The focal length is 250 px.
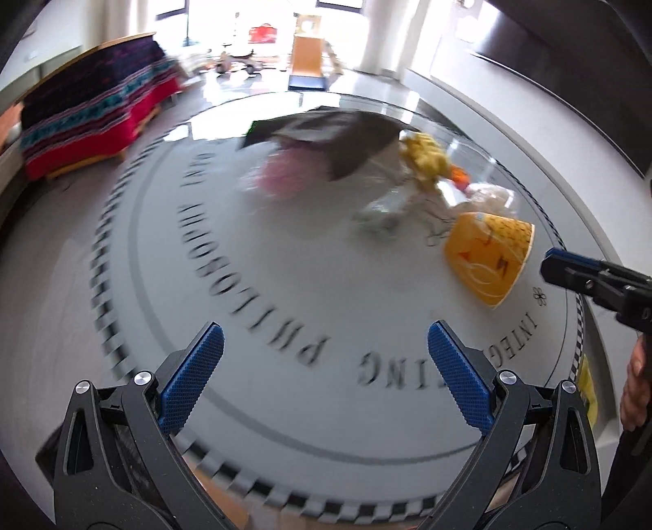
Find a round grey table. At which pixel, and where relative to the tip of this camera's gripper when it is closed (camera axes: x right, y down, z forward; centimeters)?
(285, 285), offset (-3.3, -1.4, 7.2)

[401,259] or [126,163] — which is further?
[126,163]

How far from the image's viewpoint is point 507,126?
1183 mm

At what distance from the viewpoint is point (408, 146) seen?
0.297m

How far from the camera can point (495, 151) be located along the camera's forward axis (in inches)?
44.77

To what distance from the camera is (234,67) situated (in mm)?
2052

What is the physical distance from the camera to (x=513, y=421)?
0.146 ft

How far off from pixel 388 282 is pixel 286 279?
0.293 feet

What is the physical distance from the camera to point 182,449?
0.363ft

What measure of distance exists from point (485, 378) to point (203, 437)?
164 mm

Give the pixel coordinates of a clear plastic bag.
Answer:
(489, 196)

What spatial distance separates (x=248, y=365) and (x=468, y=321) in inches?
7.69

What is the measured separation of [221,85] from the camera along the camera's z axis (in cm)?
180.3

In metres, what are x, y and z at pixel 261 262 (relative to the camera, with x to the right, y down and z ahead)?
(-0.056, 0.002, 0.213)

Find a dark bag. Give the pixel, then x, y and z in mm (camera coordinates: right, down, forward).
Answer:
(338,139), at (12, -124, 239)

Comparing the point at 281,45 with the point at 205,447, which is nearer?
the point at 205,447

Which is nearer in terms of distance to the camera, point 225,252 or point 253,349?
point 253,349

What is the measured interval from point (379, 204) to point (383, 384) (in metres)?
0.178

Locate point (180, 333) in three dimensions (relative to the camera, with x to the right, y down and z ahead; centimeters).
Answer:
(-11.1, 5.5, 16.2)

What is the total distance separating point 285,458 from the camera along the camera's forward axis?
0.123 m
